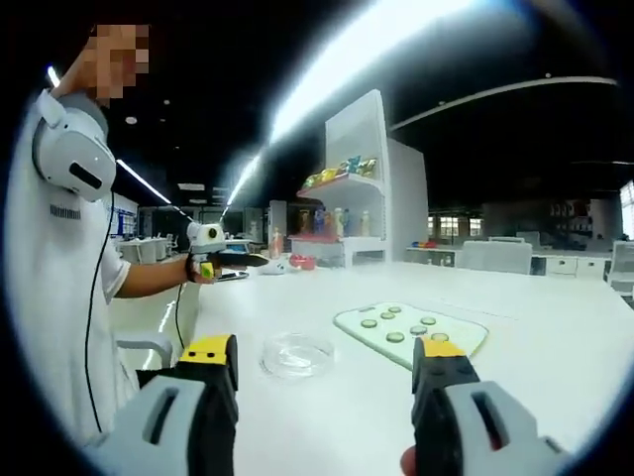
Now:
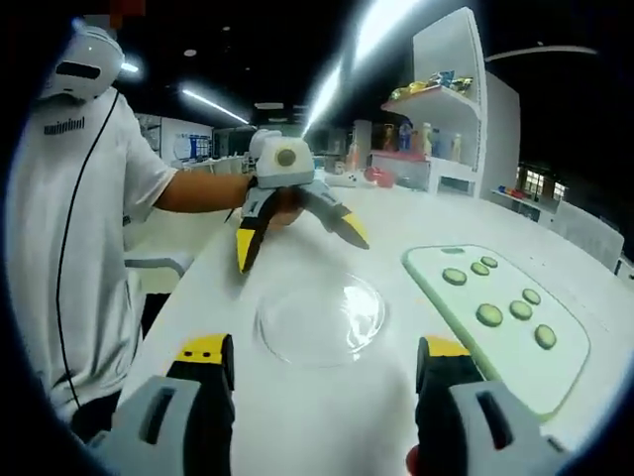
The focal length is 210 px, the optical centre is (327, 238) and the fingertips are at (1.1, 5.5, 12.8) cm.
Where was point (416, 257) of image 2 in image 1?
[341, 318]
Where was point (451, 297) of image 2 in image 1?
[368, 334]
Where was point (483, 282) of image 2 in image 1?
[390, 322]
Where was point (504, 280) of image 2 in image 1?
[406, 317]
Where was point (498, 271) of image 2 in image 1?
[401, 313]
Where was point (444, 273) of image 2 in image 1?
[361, 323]
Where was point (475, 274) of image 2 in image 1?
[384, 319]
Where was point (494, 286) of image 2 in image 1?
[398, 322]
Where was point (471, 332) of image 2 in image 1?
[385, 348]
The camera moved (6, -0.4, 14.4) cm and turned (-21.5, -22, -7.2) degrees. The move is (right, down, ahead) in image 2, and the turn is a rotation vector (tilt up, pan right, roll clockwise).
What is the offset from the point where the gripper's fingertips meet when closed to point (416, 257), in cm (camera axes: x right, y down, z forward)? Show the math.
Same point in image 1: (341, 318)
Lens distortion: too large to triangulate
Depth ≈ 26.4 cm
Right of the camera ≈ 11.9 cm
Down from the camera ≈ 2.5 cm
Offset = (right, down, depth) − fingertips = (11.9, 2.5, 26.4) − (1.1, 5.5, 12.8) = (10.8, -3.0, 13.6) cm
Would the fingertips close on that exact spot? no
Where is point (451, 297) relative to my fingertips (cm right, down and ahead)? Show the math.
Same point in image 1: (368, 334)
Lens distortion: too large to triangulate
Depth ≈ 18.2 cm
Right of the camera ≈ 12.6 cm
Down from the camera ≈ 6.1 cm
Offset = (right, down, depth) − fingertips = (12.6, 6.1, 18.2) − (1.1, 5.5, 12.8) = (11.5, 0.6, 5.4) cm
Would the fingertips close on that exact spot? no
